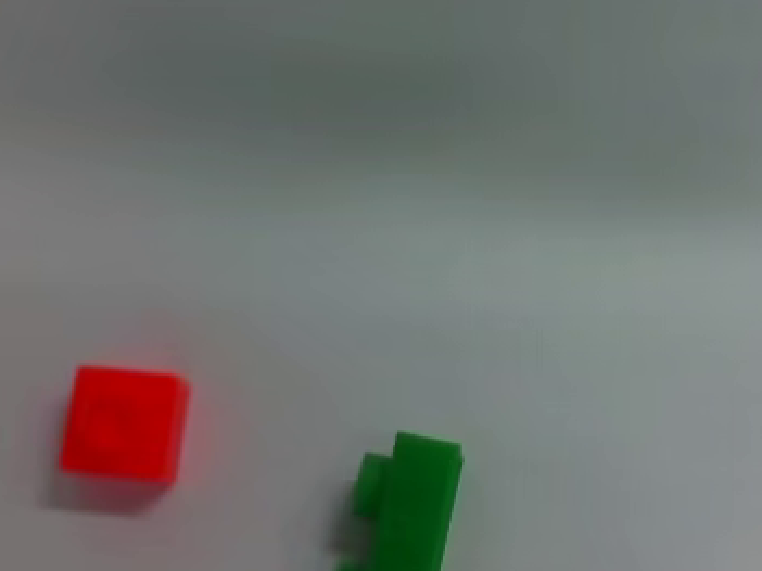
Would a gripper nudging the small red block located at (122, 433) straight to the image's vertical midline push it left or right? right
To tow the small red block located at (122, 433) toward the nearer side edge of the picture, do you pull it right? no
